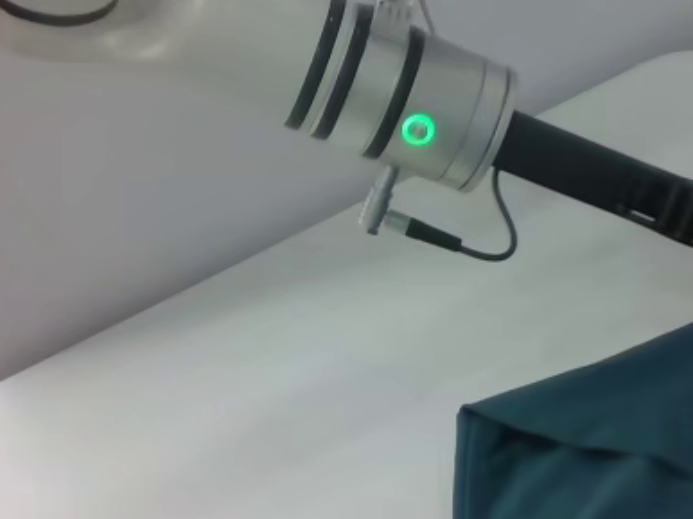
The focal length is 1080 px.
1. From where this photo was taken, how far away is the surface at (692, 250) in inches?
22.0
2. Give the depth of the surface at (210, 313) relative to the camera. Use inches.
29.1
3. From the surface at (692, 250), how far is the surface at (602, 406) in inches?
5.8
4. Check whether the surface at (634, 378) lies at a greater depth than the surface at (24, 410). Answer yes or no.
no
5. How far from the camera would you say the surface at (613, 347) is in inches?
19.9
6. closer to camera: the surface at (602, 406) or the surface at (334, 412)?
surface at (602, 406)
